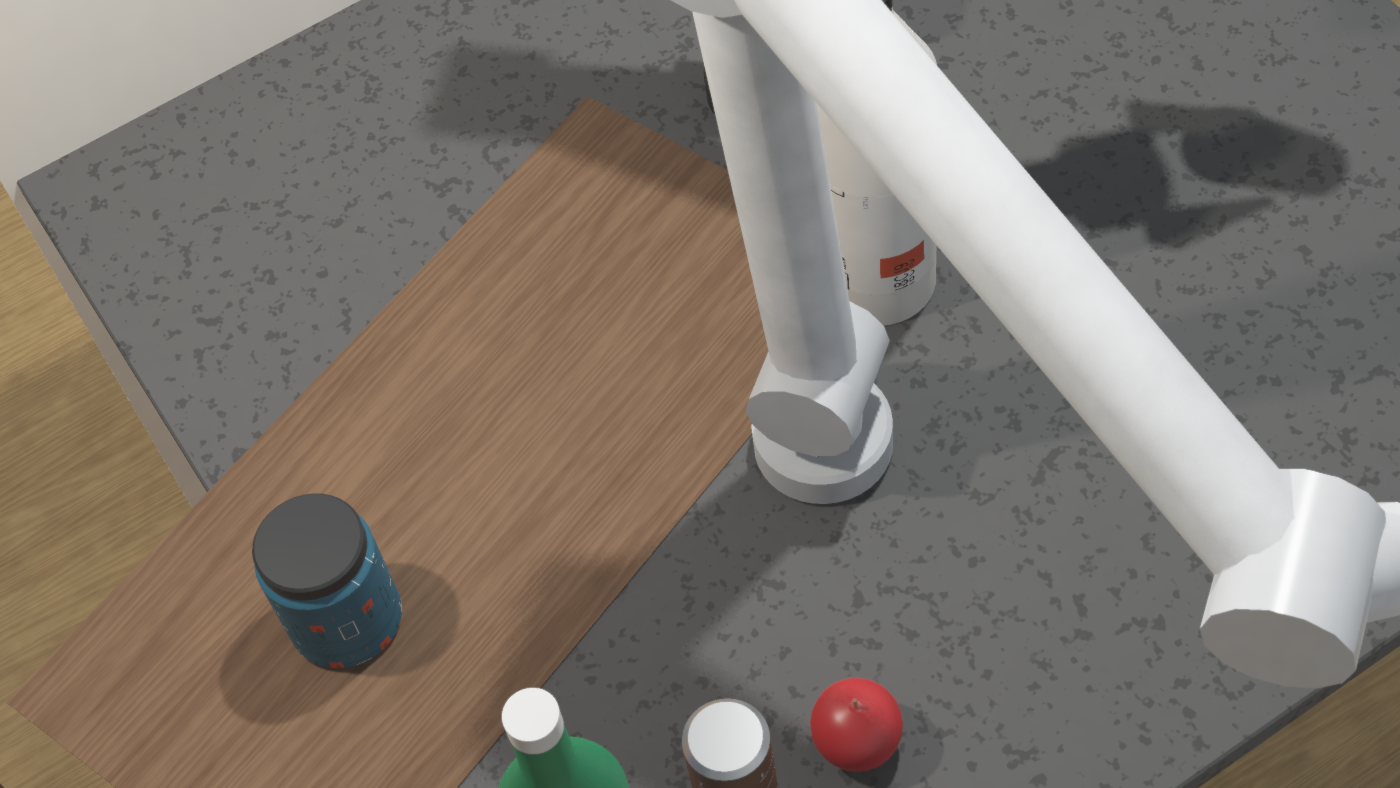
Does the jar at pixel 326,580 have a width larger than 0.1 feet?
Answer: yes
